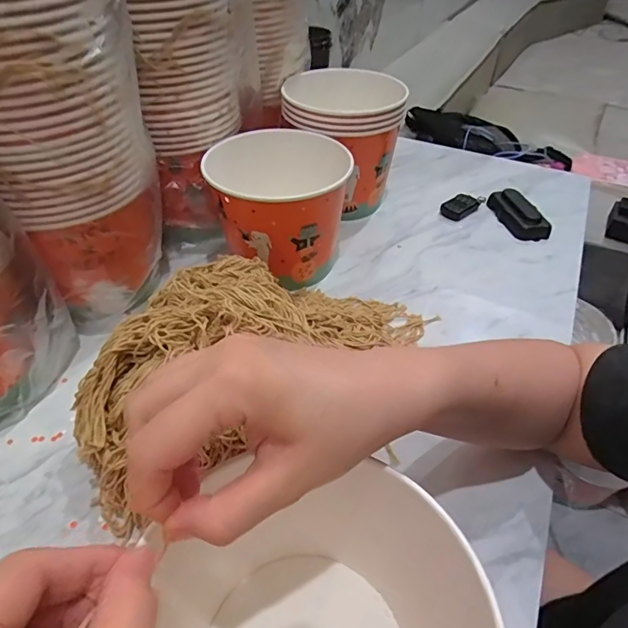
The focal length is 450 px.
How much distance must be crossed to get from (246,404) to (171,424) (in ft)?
0.10

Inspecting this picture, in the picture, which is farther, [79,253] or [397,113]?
[397,113]

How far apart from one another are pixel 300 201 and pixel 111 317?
0.25m

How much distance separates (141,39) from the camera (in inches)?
16.34

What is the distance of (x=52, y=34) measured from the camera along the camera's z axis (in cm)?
31.2

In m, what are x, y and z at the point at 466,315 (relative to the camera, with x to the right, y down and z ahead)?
(0.175, 0.002, 0.510)

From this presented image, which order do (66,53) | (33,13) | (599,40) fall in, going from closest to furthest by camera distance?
(33,13) → (66,53) → (599,40)

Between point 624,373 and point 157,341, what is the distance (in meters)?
0.33

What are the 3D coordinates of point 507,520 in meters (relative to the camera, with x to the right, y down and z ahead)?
(0.151, 0.161, 0.346)

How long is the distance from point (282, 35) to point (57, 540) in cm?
58.7

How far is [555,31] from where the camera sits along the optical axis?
7.045ft

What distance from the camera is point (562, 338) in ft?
1.61

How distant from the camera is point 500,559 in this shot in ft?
1.07

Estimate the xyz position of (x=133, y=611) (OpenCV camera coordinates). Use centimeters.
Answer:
(-6.0, 9.8, 14.7)

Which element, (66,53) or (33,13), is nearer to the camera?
(33,13)

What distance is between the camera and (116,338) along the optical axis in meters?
0.34

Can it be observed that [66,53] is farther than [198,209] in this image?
No

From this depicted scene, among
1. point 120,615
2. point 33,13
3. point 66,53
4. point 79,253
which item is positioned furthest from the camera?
point 79,253

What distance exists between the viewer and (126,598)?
0.492 feet

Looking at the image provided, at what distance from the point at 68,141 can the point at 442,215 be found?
480mm

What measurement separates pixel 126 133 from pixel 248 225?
0.14 meters

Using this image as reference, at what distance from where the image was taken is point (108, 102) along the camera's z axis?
365 millimetres

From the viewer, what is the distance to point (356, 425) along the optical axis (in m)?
0.20
